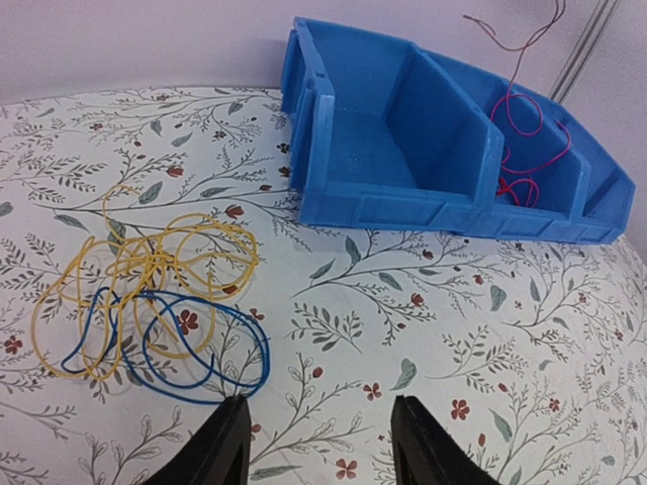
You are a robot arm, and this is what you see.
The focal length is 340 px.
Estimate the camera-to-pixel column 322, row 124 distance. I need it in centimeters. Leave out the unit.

21.8

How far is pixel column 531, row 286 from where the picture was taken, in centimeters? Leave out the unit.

31.0

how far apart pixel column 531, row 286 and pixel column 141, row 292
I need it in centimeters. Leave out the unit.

35.5

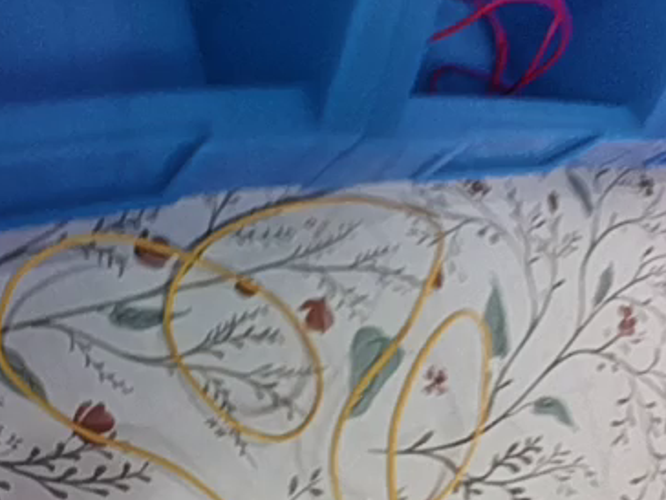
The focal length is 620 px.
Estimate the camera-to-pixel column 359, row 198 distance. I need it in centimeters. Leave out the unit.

22.0

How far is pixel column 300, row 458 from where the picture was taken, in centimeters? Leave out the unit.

18.0

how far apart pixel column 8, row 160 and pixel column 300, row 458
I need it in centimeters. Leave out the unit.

12.0

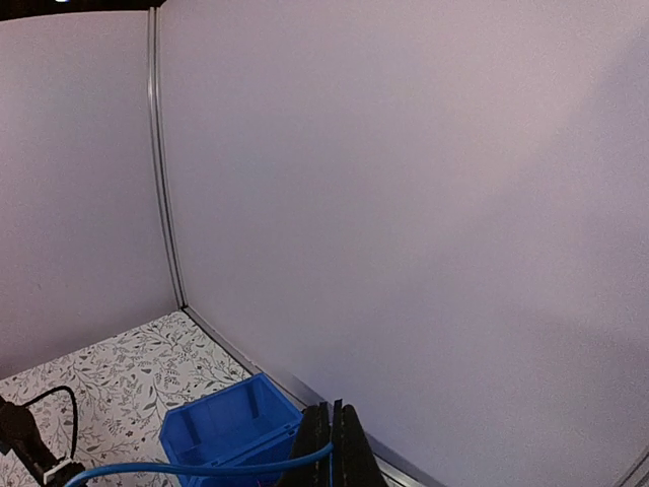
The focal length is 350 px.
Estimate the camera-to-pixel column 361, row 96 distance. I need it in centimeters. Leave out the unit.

40.2

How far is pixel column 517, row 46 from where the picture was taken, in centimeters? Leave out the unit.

25.7

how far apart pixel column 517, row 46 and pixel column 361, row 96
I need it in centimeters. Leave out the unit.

20.0

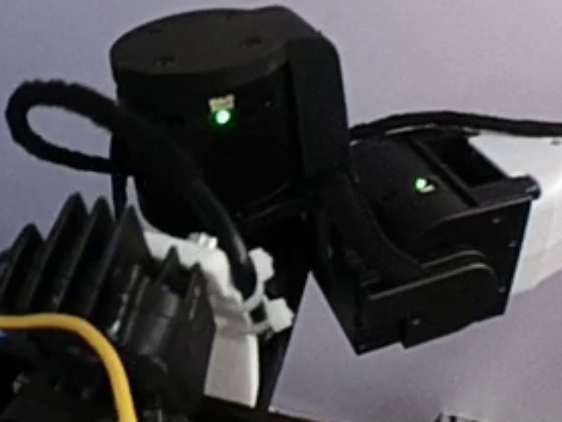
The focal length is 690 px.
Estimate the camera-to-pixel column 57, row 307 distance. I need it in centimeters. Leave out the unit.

11.1

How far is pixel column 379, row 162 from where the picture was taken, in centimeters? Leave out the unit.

27.7

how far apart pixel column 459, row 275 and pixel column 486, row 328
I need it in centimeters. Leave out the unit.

49.8

